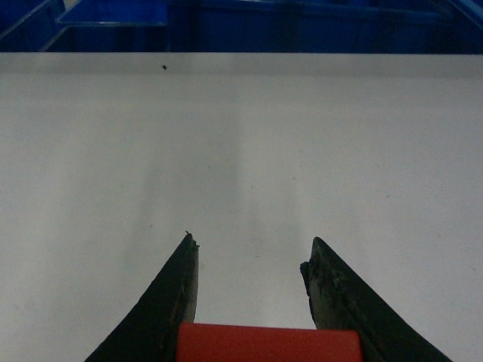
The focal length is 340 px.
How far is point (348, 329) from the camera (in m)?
0.072
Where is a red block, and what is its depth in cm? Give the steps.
Location: (204, 344)
Endpoints: (177, 343), (359, 343)
Size in the image = 359 - 177 = 182 px
Actual size: about 3.7 cm
Depth = focal length * actual size / size in the image = 340 * 3.7 / 182 = 6.9 cm
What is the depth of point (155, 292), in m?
0.074
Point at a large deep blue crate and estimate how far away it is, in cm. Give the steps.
Location: (316, 30)
Endpoints: (169, 20), (448, 23)
Size in the image = sqrt((448 - 169)^2 + (23 - 20)^2) = 279 px
Actual size: about 48.0 cm
Depth = focal length * actual size / size in the image = 340 * 48.0 / 279 = 58.5 cm
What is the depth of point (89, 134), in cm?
28.9
